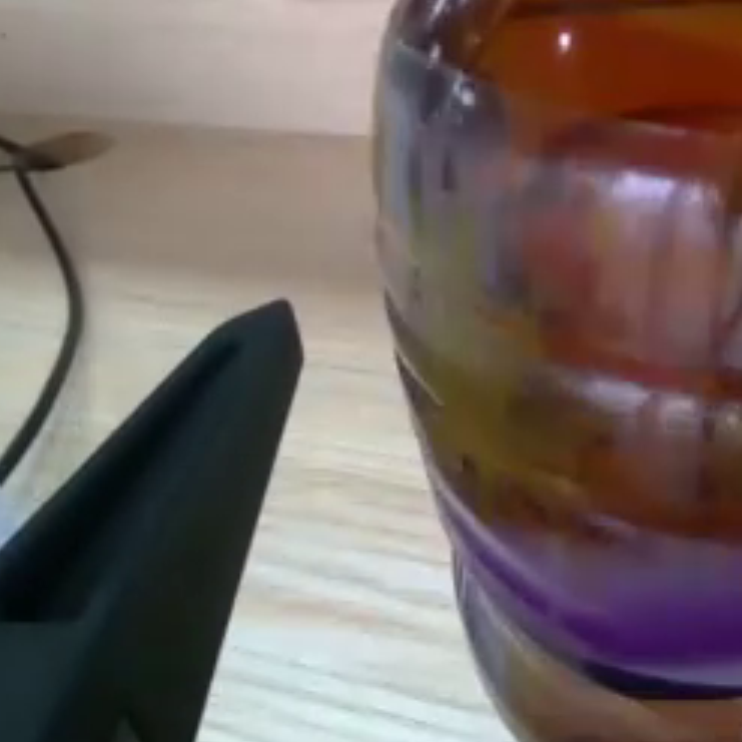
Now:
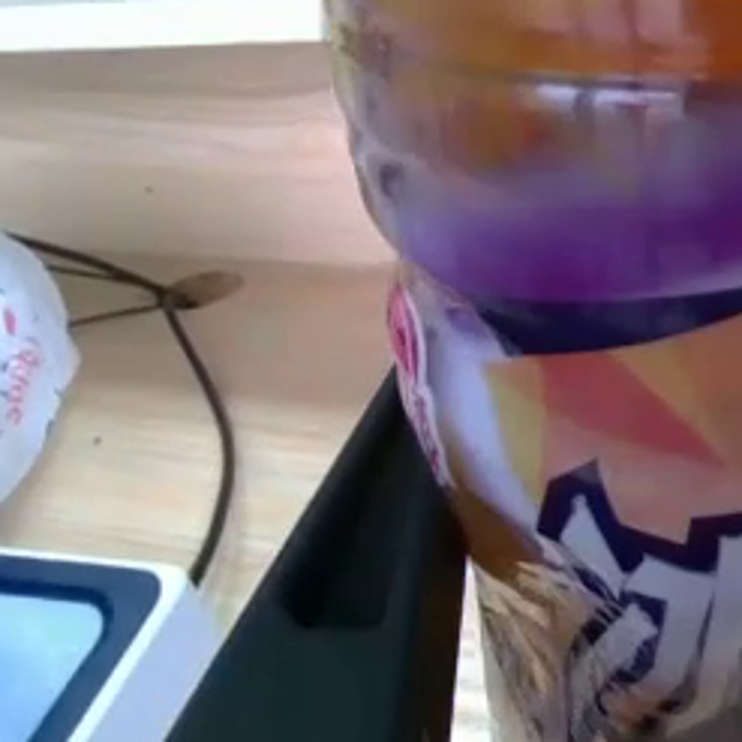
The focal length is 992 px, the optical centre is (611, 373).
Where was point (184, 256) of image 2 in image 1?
[48, 114]
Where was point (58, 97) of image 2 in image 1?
out of view
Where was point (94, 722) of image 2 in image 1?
out of view
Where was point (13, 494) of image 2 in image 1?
out of view
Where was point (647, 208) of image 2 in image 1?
moved
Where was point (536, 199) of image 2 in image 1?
moved
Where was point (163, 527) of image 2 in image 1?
out of view
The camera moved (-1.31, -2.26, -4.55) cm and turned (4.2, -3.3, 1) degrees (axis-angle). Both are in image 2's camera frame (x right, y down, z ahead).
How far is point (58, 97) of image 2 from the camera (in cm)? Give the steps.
Match in image 1: out of view, so can't triangulate
Depth by eye ≈ 54.5 cm
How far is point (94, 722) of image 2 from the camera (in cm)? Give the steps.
Match in image 1: out of view, so can't triangulate
Depth by eye ≈ 22.5 cm
